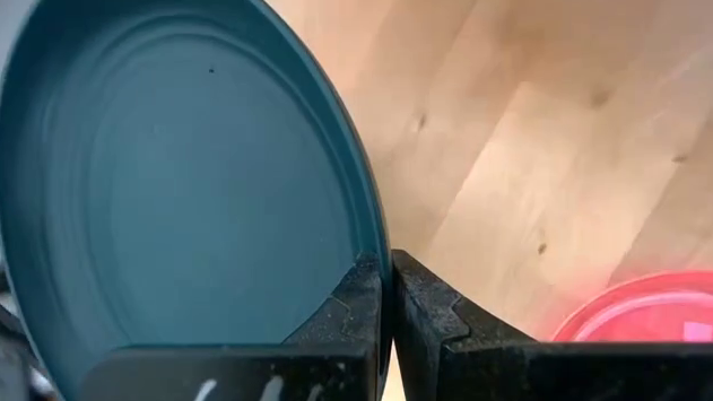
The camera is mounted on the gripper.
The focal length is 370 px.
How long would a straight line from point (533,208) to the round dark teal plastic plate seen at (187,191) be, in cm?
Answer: Somewhere around 17.7 centimetres.
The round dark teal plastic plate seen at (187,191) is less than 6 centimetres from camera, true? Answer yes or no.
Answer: No.
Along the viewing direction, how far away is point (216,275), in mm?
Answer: It's about 141 millimetres away.
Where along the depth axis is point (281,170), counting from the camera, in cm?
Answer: Somewhere near 12.2 centimetres.
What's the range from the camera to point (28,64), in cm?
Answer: The camera is 14.7 centimetres from point (28,64).
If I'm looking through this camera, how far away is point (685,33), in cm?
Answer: 19.3 centimetres, roughly.
